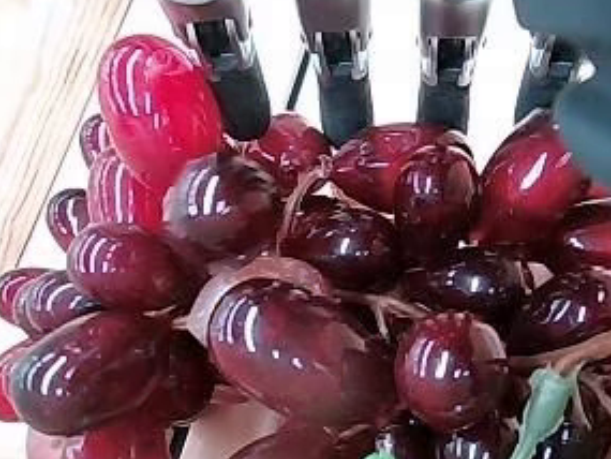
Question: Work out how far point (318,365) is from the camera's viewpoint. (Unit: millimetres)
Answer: 104 millimetres or so.

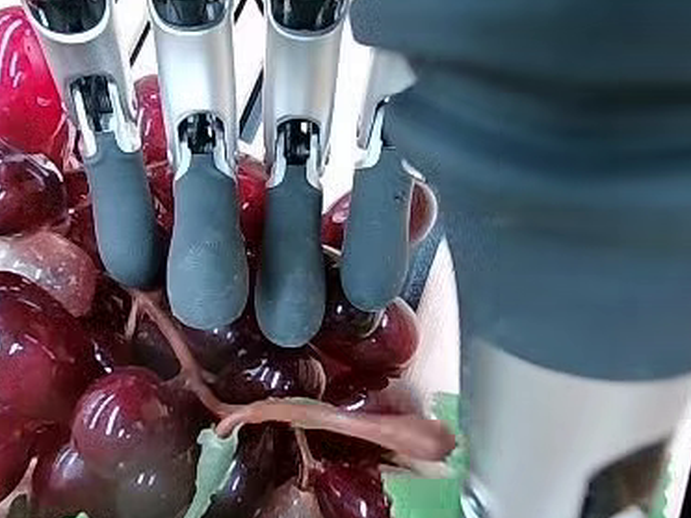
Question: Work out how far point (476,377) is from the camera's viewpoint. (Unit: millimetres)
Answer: 64 millimetres or so.

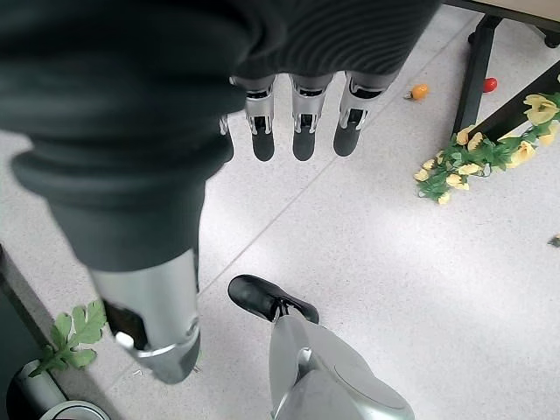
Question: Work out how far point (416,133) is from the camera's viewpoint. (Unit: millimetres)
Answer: 595 millimetres or so.

